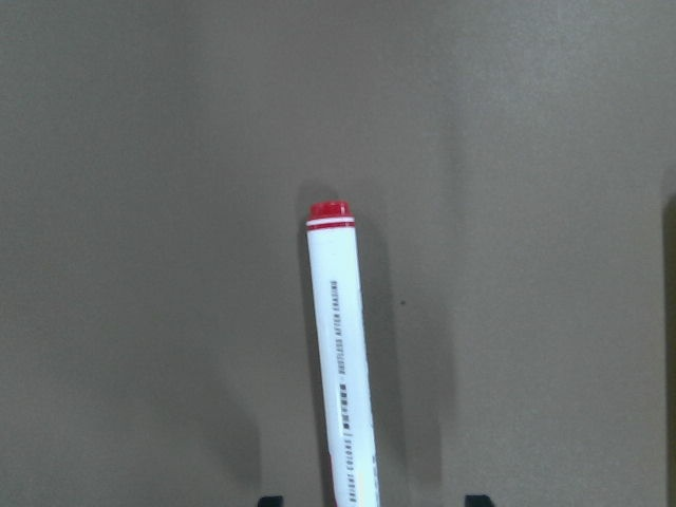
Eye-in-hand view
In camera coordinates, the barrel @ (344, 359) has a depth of 16 cm.
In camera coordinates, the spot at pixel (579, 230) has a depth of 18 cm.
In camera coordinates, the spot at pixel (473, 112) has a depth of 18 cm.
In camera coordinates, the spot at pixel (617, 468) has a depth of 18 cm.
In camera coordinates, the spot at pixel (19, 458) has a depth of 19 cm.
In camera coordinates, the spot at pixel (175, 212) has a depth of 18 cm.
